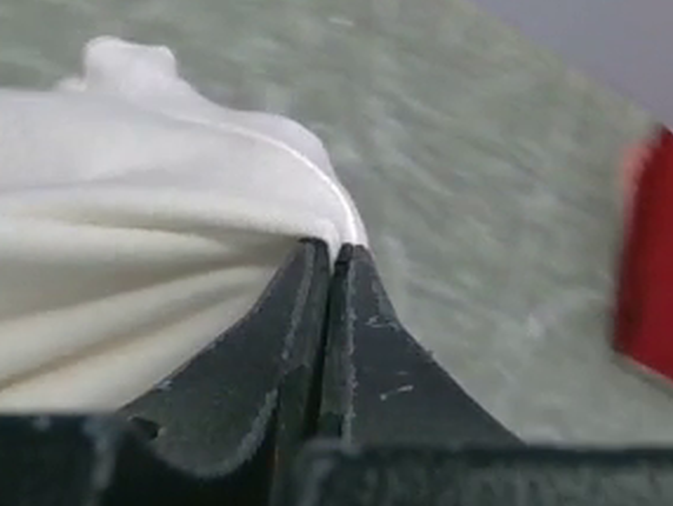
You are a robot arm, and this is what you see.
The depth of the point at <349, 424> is 8.0 cm.
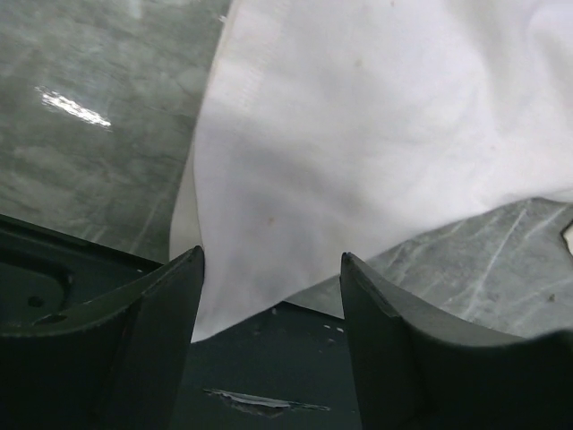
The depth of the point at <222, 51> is 15.1 cm.
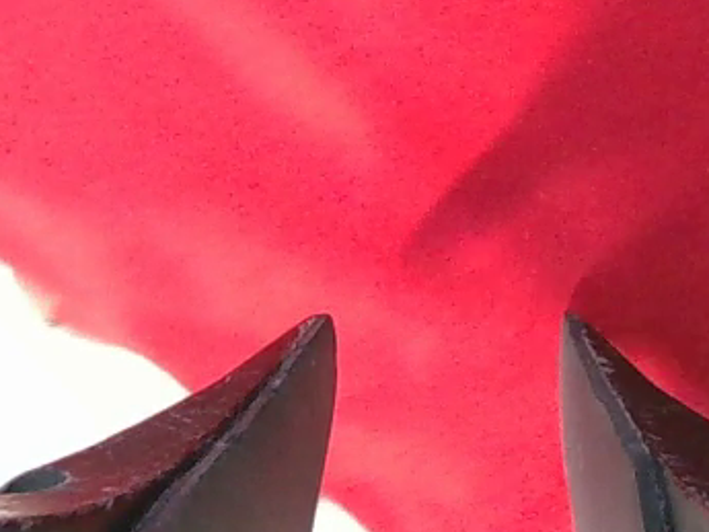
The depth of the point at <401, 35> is 14.8 cm.
